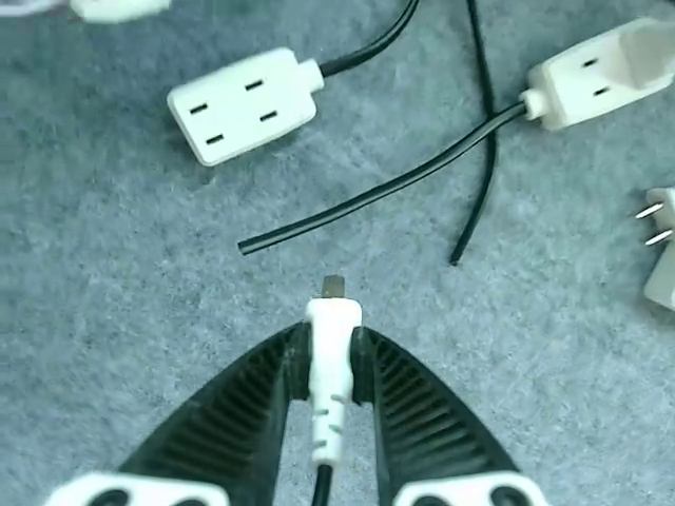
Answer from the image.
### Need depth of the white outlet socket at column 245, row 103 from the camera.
It's 16.8 centimetres away.

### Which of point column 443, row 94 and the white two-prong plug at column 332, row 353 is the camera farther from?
Point column 443, row 94 is more distant.

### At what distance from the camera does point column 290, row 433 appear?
Looks like 21.0 centimetres.

